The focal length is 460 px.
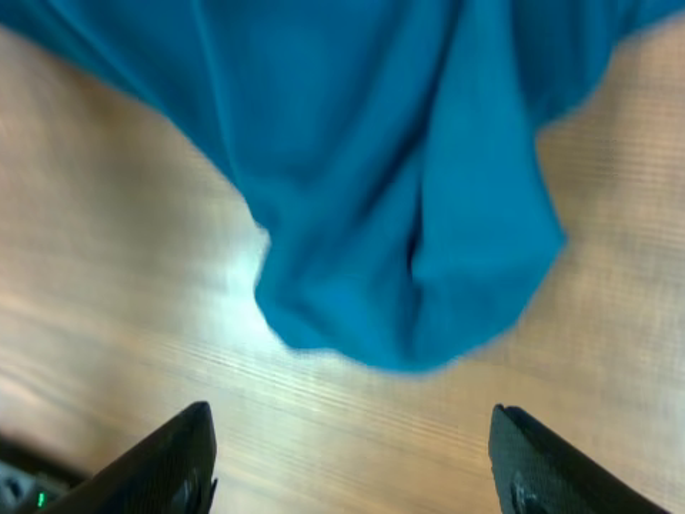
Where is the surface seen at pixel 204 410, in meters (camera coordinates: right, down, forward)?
(-0.026, 0.029, 0.089)

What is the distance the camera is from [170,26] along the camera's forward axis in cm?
21.2

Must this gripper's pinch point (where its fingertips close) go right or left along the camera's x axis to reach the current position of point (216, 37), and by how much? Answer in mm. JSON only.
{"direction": "left", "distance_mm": 55}

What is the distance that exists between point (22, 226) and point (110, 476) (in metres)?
0.34

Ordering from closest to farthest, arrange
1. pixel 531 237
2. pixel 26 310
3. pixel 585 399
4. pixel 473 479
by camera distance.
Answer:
pixel 531 237 → pixel 585 399 → pixel 473 479 → pixel 26 310

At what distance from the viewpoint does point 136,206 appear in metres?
0.28

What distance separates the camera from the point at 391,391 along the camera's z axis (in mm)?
264

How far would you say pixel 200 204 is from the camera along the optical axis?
261mm

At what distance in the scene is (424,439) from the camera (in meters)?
0.27

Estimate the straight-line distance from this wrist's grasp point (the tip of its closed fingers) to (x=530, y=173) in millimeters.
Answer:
107

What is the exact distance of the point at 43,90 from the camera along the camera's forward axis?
0.27 meters

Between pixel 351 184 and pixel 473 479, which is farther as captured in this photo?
pixel 473 479

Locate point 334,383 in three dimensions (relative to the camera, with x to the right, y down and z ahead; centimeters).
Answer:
(-0.4, 7.6, 27.9)

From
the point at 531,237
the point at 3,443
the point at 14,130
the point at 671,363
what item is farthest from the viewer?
the point at 3,443

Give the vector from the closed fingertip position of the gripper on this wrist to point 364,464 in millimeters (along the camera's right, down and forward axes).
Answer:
(11, 101, 206)

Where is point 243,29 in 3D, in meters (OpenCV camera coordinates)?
(-0.040, -0.091, 0.186)

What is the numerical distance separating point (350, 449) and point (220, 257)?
148 mm

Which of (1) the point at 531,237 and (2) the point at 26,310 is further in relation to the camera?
(2) the point at 26,310

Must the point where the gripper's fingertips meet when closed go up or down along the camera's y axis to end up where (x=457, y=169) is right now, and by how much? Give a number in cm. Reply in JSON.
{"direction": "up", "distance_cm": 6.7}

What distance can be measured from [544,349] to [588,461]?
15.8cm

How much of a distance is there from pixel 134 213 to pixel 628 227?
0.860 feet

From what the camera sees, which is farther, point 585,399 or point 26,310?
point 26,310

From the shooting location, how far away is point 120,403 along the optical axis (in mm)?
393

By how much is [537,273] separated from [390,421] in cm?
13.9

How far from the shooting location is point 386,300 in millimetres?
201

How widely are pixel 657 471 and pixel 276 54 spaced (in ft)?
0.85

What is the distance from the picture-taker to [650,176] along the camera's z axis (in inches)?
6.49
